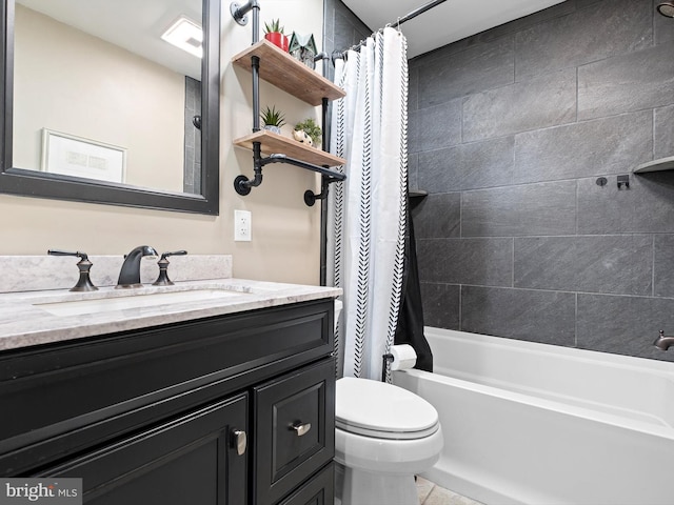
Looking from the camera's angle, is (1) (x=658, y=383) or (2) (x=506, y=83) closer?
(1) (x=658, y=383)

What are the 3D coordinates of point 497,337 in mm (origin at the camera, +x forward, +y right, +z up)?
(2260, 1050, -554)

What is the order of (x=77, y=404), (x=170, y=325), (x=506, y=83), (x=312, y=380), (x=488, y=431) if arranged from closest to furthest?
1. (x=77, y=404)
2. (x=170, y=325)
3. (x=312, y=380)
4. (x=488, y=431)
5. (x=506, y=83)

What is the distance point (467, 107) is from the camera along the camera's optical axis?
2412mm

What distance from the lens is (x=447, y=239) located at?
8.16ft

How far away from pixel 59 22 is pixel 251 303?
99 centimetres

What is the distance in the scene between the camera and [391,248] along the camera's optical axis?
64.7 inches

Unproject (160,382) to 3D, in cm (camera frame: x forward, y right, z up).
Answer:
(62, -32, -23)

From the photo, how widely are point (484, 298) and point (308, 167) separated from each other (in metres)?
1.54

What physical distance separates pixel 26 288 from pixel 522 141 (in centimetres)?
249

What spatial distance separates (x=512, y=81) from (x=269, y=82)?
1.62m

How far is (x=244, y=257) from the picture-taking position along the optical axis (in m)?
1.47

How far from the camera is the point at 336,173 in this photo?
162 cm

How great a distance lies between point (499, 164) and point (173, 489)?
237 cm

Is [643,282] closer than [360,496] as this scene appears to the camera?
No

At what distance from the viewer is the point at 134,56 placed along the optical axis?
1131 millimetres

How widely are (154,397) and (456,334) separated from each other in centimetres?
216

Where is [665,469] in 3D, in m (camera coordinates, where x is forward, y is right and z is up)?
(1.16, 1.10, -0.73)

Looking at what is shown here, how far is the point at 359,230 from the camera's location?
1697mm

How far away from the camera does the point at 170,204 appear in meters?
1.19

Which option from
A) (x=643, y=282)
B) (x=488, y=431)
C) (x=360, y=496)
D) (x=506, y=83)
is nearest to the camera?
(x=360, y=496)

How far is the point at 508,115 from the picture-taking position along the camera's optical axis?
2246mm
